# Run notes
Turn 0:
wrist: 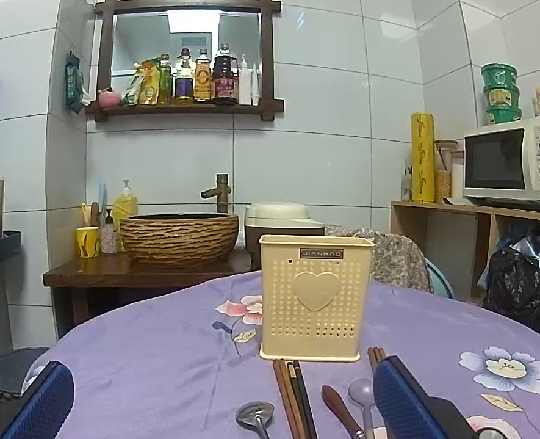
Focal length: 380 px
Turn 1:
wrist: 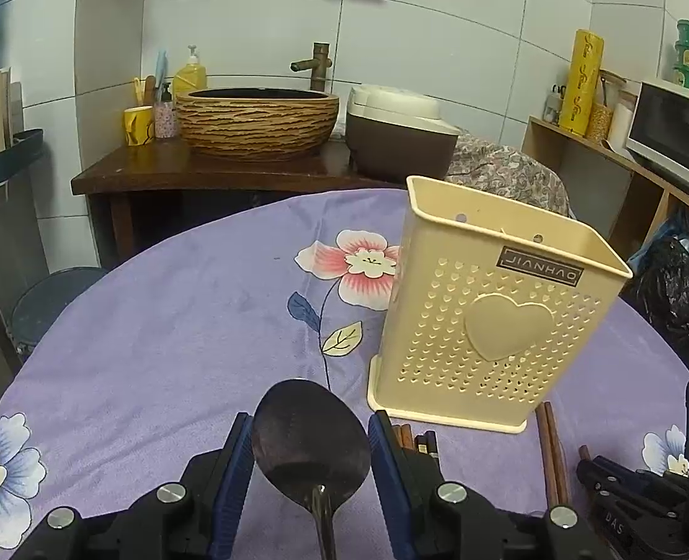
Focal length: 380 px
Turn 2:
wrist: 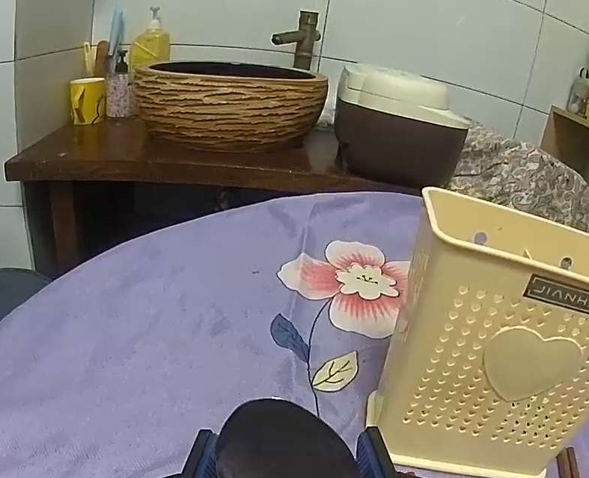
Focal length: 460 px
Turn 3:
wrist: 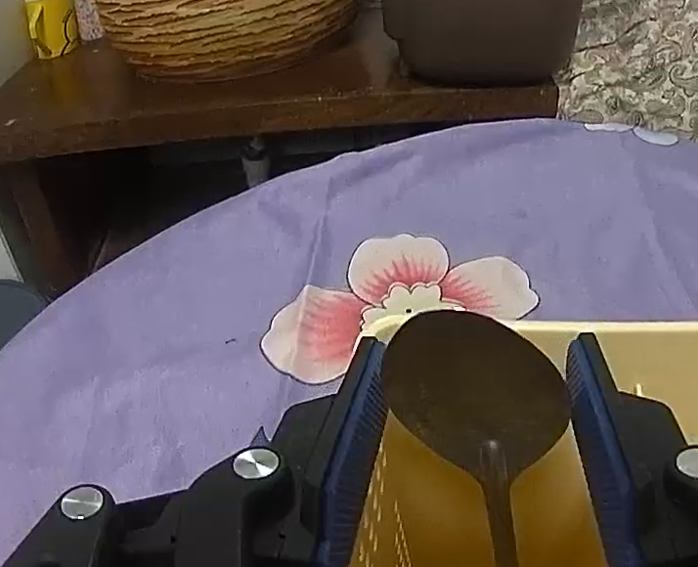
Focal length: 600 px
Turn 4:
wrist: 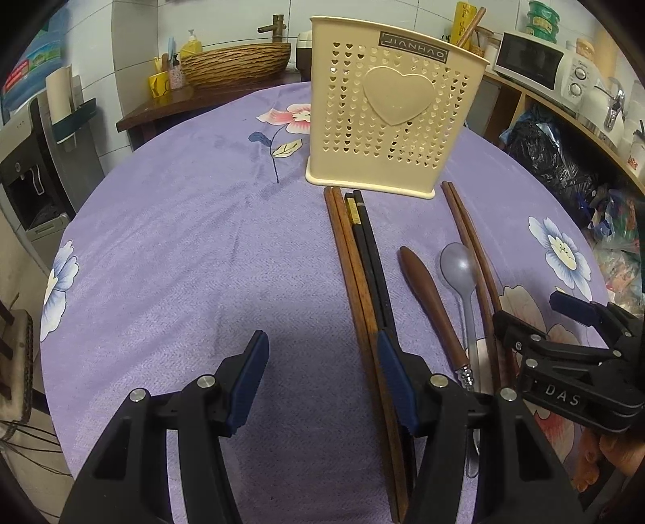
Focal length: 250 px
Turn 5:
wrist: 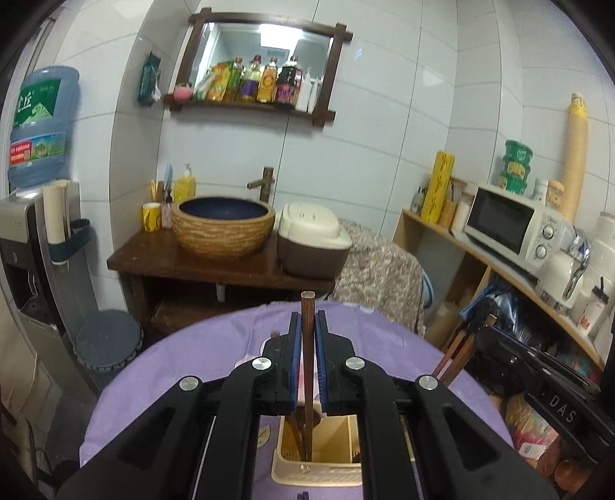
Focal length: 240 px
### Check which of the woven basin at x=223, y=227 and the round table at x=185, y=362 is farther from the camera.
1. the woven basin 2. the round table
1.

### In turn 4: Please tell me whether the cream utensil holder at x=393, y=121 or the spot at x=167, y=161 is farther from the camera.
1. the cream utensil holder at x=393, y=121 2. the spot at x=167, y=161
2.

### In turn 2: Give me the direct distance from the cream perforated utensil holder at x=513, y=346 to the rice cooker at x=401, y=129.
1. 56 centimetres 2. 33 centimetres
1.

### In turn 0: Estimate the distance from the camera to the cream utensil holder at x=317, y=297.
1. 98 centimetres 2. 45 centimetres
2.

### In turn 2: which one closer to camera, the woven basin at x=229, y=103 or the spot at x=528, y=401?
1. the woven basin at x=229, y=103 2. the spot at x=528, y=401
2.

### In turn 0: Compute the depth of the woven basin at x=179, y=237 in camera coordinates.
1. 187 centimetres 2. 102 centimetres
2.

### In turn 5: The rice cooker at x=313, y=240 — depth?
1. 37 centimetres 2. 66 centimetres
2.

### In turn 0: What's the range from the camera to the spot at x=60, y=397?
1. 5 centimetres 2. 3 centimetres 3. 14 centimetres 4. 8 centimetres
4.

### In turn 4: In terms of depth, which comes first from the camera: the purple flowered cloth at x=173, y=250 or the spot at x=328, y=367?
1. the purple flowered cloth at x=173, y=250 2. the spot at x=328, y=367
2.

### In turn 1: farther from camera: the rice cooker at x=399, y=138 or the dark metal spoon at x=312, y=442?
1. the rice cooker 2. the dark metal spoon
1.

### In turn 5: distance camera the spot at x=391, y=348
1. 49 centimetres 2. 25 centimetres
1.

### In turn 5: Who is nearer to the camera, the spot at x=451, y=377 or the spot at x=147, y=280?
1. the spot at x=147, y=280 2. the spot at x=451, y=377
2.

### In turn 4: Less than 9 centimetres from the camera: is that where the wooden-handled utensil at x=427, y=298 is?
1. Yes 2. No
2.

